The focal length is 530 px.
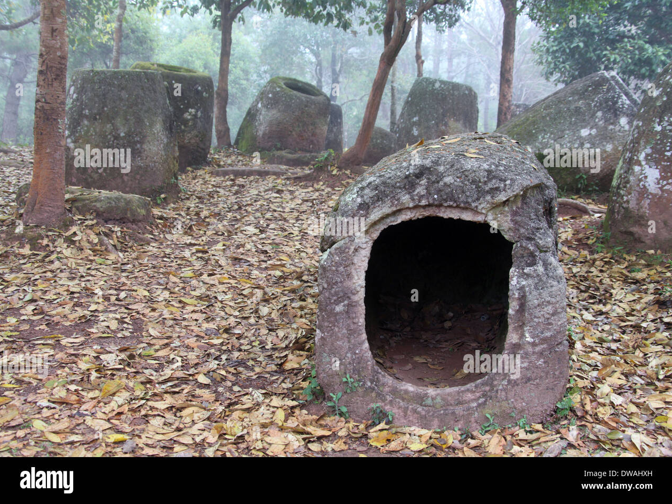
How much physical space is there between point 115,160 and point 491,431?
5830 mm

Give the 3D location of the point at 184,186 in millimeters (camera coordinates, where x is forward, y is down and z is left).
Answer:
(8345, -1032, 2387)

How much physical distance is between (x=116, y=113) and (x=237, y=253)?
2717 mm

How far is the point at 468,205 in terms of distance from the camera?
3.34 m

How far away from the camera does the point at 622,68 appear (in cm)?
1322

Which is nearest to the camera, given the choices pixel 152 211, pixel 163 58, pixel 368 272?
pixel 368 272

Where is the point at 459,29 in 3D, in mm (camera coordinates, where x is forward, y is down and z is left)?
(38465, -16147, -8945)

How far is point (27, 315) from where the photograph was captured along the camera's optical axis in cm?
430

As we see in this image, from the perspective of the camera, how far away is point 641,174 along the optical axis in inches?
216

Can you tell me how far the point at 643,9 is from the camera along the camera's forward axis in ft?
42.8

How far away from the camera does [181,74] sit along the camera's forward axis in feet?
30.7

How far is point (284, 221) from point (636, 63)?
428 inches

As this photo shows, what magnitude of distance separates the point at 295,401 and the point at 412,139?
26.1 feet

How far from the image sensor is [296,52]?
29.6m

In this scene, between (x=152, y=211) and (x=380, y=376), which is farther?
(x=152, y=211)

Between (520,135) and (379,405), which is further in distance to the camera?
(520,135)

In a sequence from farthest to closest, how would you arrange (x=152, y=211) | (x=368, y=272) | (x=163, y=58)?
(x=163, y=58), (x=152, y=211), (x=368, y=272)

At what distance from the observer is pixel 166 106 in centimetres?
753

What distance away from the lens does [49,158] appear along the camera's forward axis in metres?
5.38

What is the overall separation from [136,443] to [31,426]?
23.8 inches

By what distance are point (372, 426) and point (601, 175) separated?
5.87 m

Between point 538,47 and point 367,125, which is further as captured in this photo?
point 538,47

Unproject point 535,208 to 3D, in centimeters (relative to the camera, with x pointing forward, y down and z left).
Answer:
(339, -28, -127)
